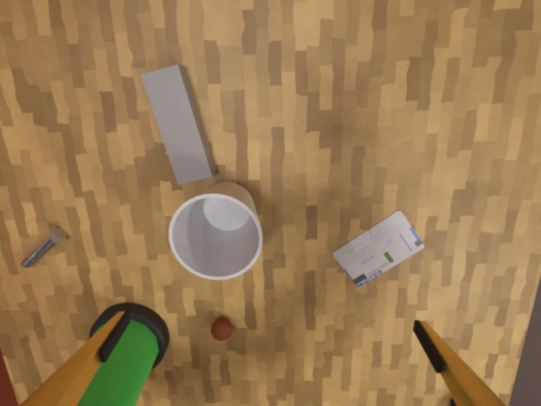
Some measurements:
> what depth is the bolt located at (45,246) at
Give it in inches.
Roughly 15.4 inches from the viewpoint.
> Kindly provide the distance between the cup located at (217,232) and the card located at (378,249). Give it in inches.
roughly 7.0 inches
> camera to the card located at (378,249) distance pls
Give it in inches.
I'd estimate 15.6 inches.
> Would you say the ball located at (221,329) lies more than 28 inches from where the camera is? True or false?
false
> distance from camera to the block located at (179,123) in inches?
Around 13.2 inches.
